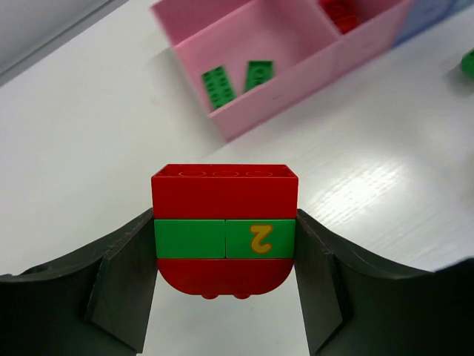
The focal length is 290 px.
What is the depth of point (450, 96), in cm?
31.5
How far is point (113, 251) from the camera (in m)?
0.089
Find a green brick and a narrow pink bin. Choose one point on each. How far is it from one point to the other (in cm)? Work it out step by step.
Green brick: at (181, 239), depth ~ 12.6 cm
Narrow pink bin: at (211, 33), depth ~ 39.0 cm
Offset across the image ~ 22.2 cm
Depth offset = 39.0 - 12.6 = 26.4 cm
Straight-line distance = sqrt(offset across the image**2 + depth offset**2) = sqrt(22.2**2 + 26.4**2) = 34.5 cm
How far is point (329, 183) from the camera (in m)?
0.318
